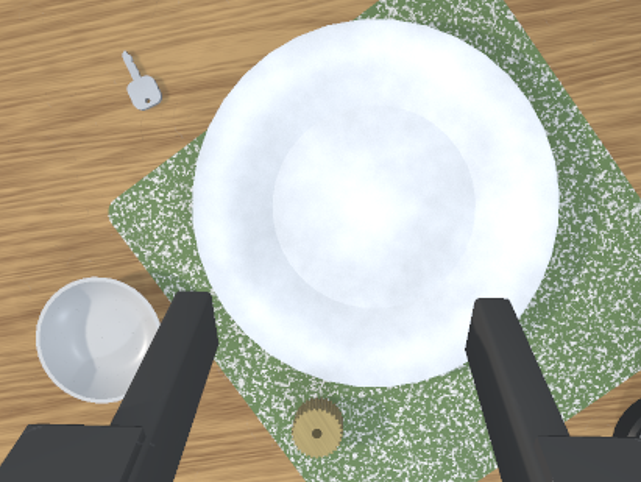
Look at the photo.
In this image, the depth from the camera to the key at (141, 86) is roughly 38 centimeters.
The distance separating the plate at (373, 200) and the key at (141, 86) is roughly 20 centimeters.
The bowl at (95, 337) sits 40 centimeters from the camera.
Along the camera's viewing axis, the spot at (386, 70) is 36 centimeters out.
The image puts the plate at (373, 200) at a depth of 37 centimeters.
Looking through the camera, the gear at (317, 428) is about 37 centimeters away.
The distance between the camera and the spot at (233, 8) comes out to 38 centimeters.
